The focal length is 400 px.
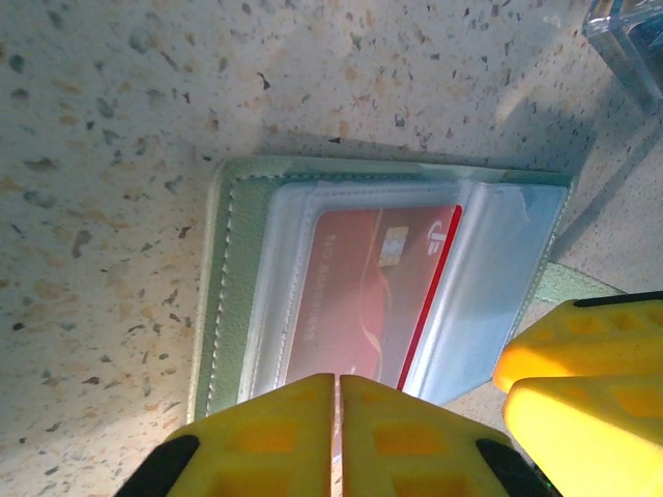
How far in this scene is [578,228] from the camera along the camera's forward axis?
207 mm

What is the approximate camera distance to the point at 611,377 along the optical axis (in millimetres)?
104

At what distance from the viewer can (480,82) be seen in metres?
0.11

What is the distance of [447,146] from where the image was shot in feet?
0.38

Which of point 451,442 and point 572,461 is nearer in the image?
point 451,442

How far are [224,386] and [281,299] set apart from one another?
0.03 m

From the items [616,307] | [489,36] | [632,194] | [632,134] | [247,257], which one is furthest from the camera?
[632,194]

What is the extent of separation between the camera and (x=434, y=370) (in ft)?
0.50

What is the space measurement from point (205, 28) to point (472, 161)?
89mm

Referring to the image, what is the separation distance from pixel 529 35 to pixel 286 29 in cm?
8.3

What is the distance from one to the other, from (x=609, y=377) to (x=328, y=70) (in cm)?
10.4

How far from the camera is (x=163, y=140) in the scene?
0.225 ft

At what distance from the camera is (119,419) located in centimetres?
8.6

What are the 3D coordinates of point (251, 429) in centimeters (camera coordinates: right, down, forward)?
(-1.4, 3.2, 7.1)

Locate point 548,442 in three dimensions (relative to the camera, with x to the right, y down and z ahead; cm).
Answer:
(5.6, 5.0, 10.3)

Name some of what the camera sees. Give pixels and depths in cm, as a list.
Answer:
- red card (362, 300): 11.2 cm
- card holder (230, 269): 8.6 cm
- desk (123, 114): 6.3 cm

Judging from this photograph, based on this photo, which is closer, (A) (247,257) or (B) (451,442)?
(B) (451,442)

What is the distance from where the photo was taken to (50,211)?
0.206 ft
